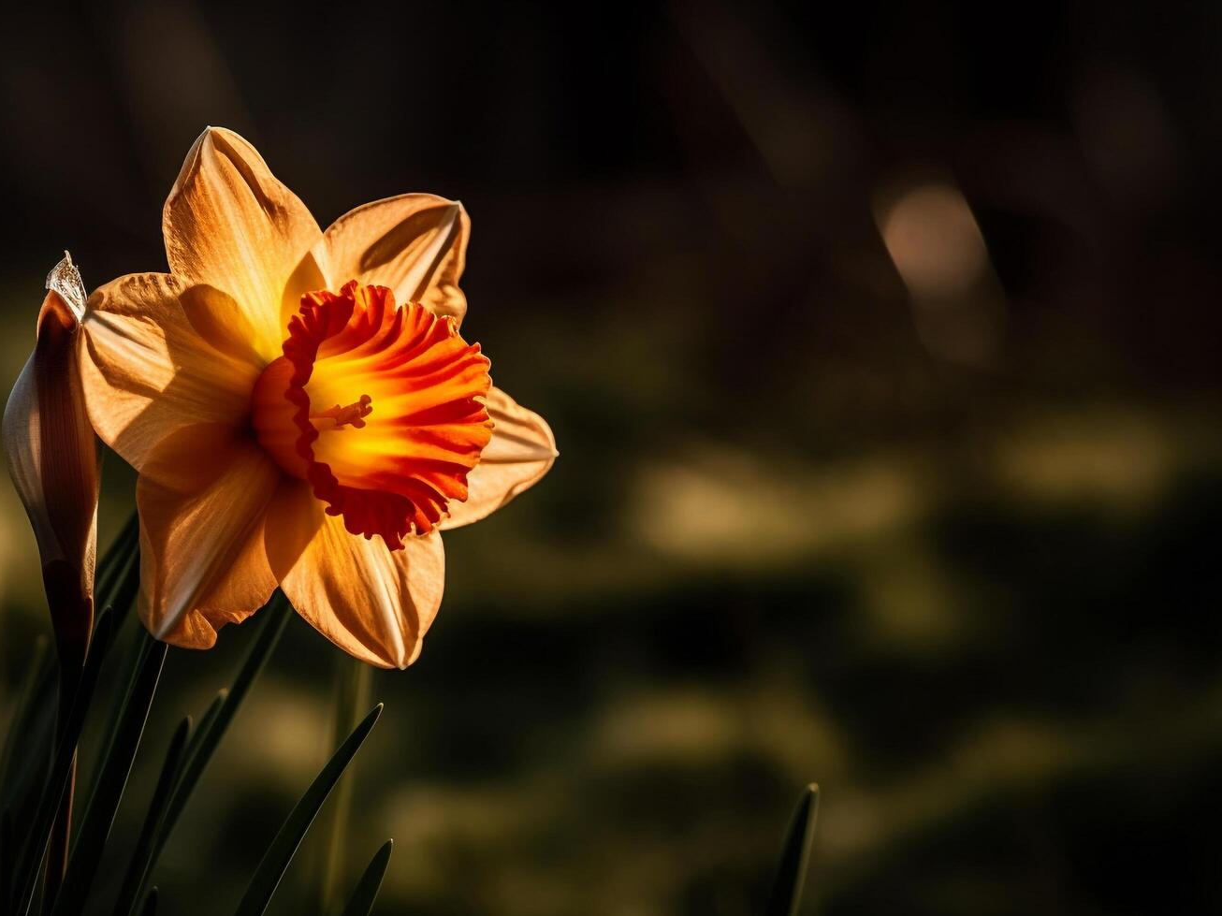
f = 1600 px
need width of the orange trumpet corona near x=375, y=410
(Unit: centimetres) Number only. 4.0
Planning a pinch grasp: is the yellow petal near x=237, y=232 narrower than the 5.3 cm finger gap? Yep
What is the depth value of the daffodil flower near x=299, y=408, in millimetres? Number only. 230
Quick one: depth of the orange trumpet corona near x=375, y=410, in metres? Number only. 0.250
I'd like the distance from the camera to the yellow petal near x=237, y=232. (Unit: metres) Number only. 0.241
